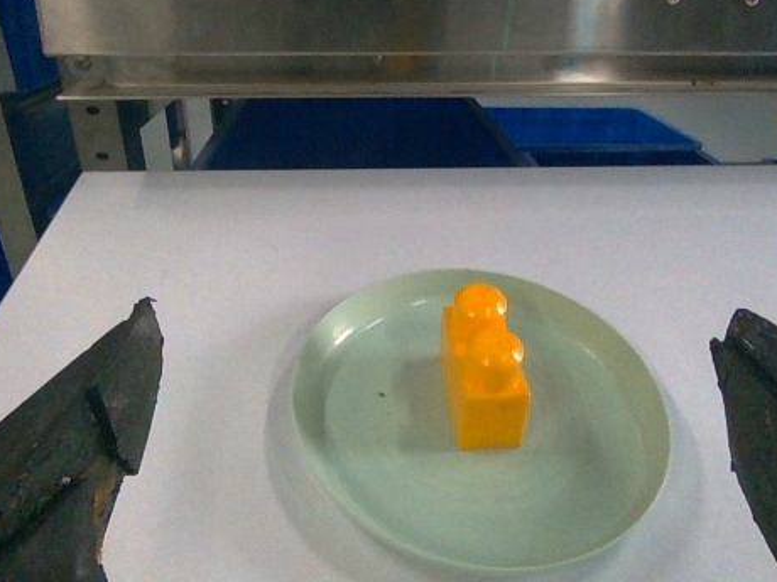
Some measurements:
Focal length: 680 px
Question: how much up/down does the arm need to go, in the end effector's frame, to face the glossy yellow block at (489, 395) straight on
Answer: down 16.0 centimetres

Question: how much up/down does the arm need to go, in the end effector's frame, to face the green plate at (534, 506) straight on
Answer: down 19.8 centimetres

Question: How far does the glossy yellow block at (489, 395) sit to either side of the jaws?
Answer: right 4.4 centimetres

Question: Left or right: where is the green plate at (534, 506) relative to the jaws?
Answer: right

